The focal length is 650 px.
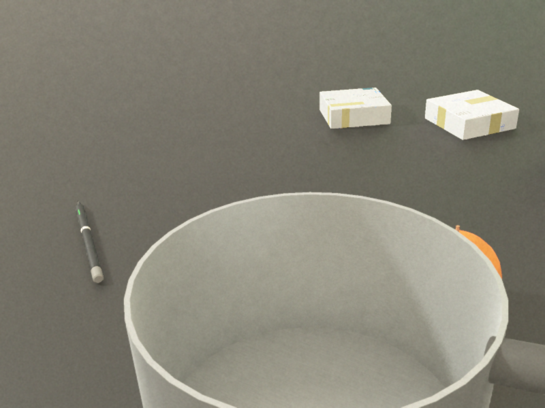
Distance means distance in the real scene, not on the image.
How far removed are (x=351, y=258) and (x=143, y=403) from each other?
17.6 cm

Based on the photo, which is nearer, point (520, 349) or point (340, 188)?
point (520, 349)

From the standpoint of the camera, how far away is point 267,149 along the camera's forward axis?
2.559ft

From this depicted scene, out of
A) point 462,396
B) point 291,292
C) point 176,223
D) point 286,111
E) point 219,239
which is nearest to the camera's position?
point 462,396

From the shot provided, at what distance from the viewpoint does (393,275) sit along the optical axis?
43.9 cm

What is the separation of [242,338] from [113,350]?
0.310 ft

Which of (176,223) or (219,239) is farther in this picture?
(176,223)

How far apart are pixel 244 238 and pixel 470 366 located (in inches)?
6.45

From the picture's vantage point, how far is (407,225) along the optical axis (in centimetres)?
41.6

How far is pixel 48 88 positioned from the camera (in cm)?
100.2

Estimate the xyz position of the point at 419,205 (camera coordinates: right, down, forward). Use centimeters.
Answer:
(14.7, 0.2, 64.9)

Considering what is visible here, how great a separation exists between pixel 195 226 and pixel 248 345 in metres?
0.110

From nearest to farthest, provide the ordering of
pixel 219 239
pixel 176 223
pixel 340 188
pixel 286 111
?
pixel 219 239 < pixel 176 223 < pixel 340 188 < pixel 286 111

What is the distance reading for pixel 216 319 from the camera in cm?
45.2

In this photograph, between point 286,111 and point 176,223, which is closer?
point 176,223

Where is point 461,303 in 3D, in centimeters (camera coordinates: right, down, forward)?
(11.4, 6.0, 39.3)

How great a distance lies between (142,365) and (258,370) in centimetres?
15.3

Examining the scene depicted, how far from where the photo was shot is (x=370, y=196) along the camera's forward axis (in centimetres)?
67.0

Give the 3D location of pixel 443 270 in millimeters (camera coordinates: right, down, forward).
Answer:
(106, 42, 404)

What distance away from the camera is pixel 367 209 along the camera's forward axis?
42.8cm

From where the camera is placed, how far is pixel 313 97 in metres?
0.934

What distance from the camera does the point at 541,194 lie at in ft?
2.176

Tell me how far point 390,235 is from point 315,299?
81 millimetres
